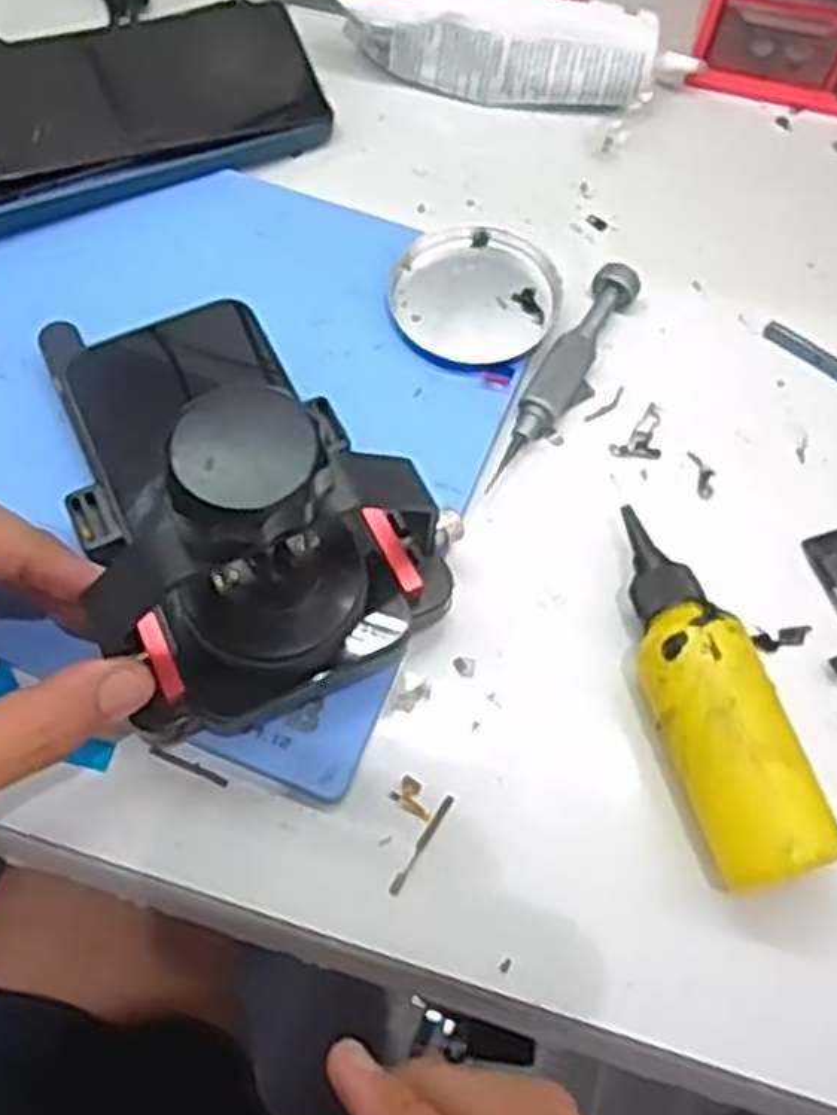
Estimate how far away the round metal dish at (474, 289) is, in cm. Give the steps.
Edge pixels: (387, 298), (561, 298)
Real size parallel to the image plane ≈ 6.8 cm
Size in the image = 561 - 387 = 174 px
Focal length ≈ 1060 px
Depth = focal length × real size / size in the image = 1060 × 6.8 / 174 = 41.4 cm
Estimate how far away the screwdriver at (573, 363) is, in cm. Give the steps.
Edge pixels: (636, 274), (487, 489)
Real size parallel to the image plane ≈ 9.7 cm
Size in the image = √((636 - 487)² + (489 - 274)²) = 262 px
Depth = focal length × real size / size in the image = 1060 × 9.7 / 262 = 39.2 cm
